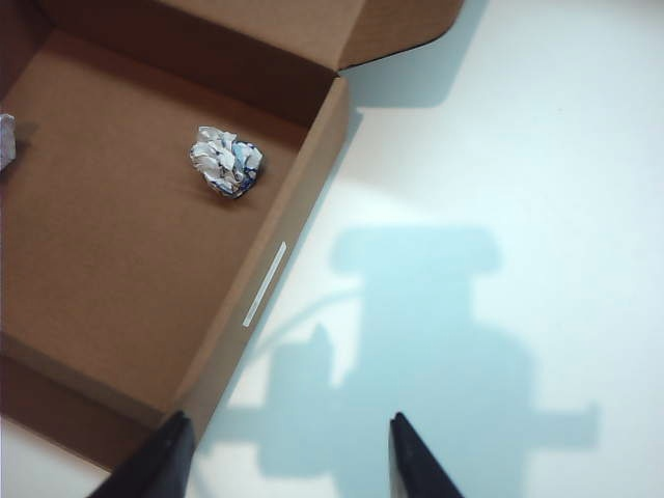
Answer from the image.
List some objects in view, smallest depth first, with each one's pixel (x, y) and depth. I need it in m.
- crumpled paper ball: [230, 166]; 0.239 m
- brown cardboard box: [133, 293]; 0.254 m

